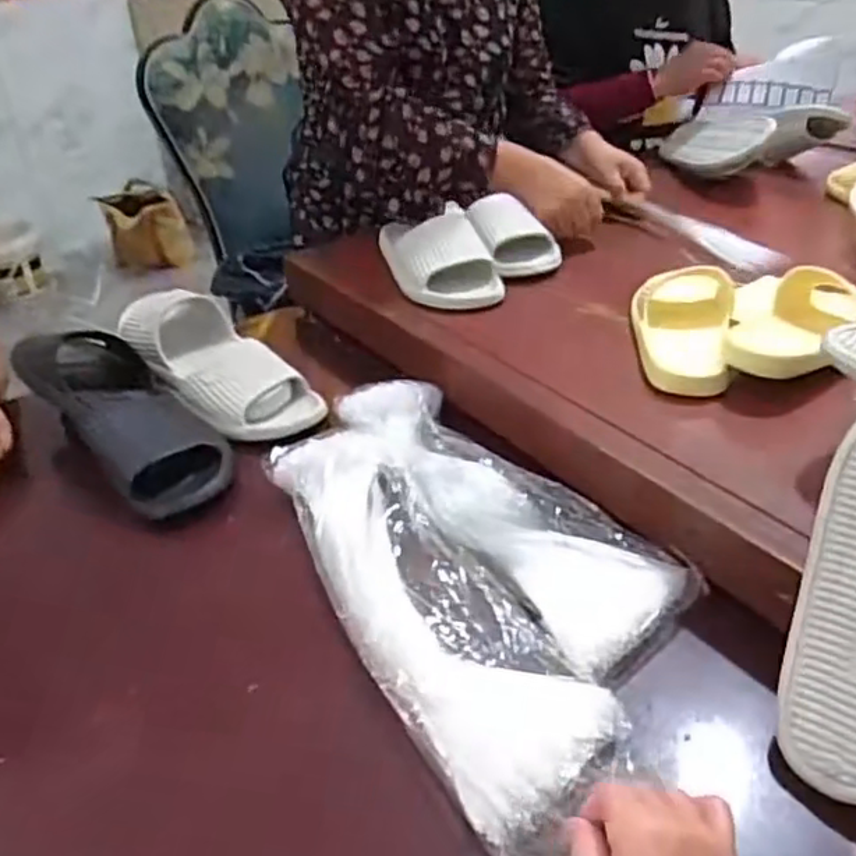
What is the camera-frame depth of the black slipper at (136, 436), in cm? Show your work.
Edges: (51, 333), (200, 506)
Physical span across the view: about 23.9 cm
Span in the image = sqrt((200 - 51)^2 + (506 - 333)^2) = 228 px
Focal length: about 800 px
Depth = focal length * physical span / span in the image = 800 * 23.9 / 228 = 83.9 cm
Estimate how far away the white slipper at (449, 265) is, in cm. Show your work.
Edges: (438, 215), (481, 310)
Physical span across the view: about 13.4 cm
Span in the image = sqrt((481 - 438)^2 + (310 - 215)^2) = 104 px
Depth = focal length * physical span / span in the image = 800 * 13.4 / 104 = 103.1 cm
